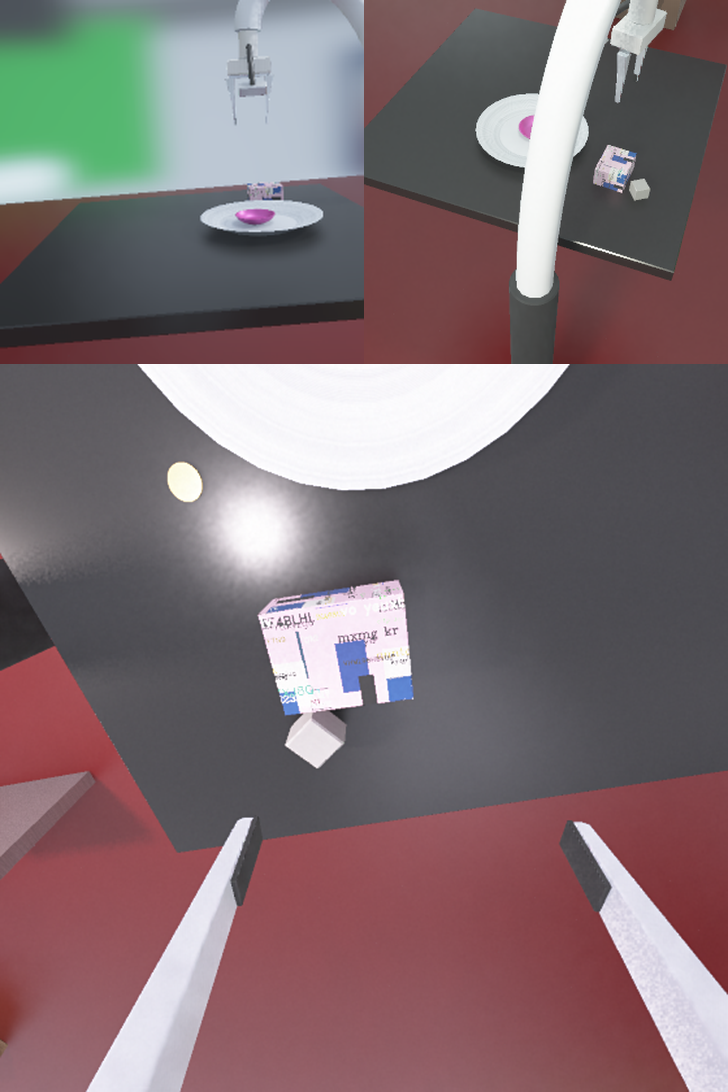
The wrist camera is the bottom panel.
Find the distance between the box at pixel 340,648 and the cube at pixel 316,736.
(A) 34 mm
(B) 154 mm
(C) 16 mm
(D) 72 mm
D

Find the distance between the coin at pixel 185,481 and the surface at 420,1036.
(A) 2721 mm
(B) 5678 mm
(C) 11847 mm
A

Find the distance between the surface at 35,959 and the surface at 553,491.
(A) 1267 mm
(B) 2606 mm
B

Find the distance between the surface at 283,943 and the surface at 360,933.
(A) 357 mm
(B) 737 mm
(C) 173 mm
A

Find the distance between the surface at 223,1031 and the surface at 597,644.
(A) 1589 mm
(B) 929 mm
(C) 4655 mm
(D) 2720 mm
D

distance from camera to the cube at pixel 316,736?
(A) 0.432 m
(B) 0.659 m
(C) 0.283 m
C

